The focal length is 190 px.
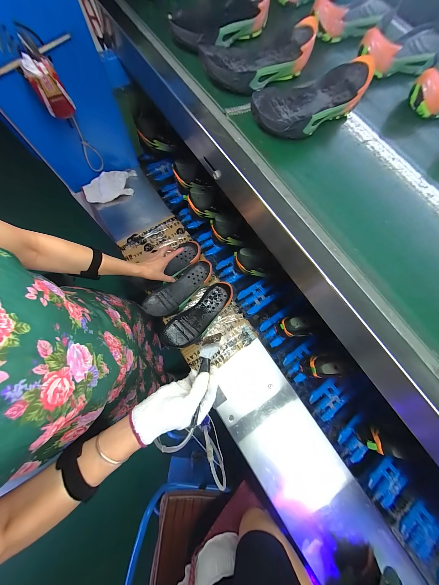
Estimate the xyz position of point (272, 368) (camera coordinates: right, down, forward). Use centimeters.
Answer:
(30.4, 43.5, 106.4)

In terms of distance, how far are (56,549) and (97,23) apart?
2.53 m

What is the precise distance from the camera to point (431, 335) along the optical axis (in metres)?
0.28

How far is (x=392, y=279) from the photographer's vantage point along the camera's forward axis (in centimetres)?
30.3

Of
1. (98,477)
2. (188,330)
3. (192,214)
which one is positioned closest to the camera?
(98,477)

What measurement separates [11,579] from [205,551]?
5.190ft

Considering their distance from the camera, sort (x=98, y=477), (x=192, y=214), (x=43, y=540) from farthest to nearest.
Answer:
1. (x=43, y=540)
2. (x=192, y=214)
3. (x=98, y=477)

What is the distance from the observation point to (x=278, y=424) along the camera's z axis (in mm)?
1237

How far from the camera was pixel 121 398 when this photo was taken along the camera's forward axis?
0.43 meters

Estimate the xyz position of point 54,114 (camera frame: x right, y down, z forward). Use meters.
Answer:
(-0.440, -0.475, 0.497)

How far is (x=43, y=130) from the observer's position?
0.57m

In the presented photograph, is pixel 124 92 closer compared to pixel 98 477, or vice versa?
pixel 98 477

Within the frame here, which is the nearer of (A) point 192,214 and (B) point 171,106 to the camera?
(B) point 171,106

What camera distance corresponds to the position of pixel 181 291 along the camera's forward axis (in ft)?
2.09

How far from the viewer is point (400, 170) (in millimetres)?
369

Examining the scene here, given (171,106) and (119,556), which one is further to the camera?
(119,556)

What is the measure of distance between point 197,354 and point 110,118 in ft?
2.81

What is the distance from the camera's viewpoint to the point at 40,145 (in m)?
0.60

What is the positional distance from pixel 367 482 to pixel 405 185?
834 mm

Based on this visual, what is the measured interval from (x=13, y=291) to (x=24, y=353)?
6.2 centimetres

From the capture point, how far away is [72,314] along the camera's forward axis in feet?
0.81

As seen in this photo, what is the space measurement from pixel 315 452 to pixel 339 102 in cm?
146.5

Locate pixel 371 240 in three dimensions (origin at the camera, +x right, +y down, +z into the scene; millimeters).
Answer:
(252, -87, 310)
